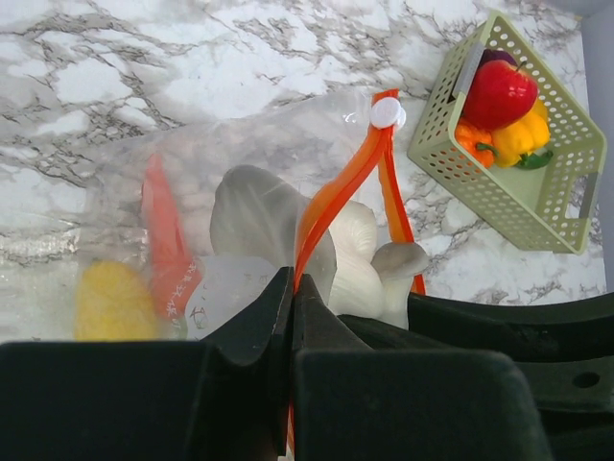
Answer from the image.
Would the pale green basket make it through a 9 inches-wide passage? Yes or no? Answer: No.
